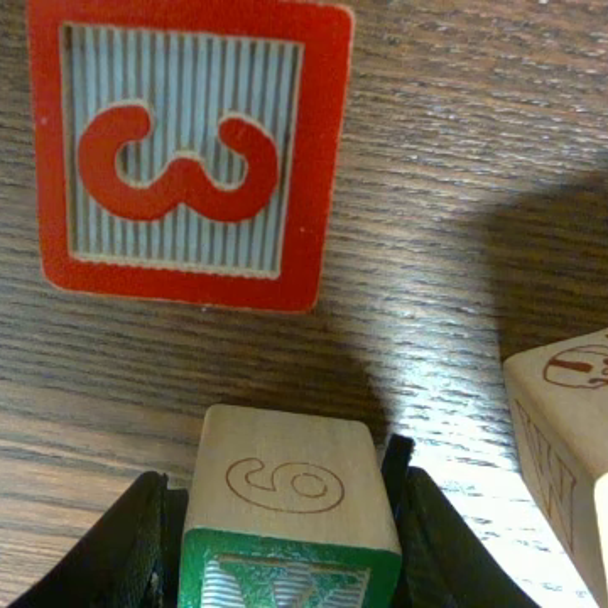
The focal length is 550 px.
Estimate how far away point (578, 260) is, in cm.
8.8
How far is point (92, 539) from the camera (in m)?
0.066
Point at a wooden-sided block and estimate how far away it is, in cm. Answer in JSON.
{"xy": [291, 537], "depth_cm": 7.3}
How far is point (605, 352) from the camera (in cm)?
8.6
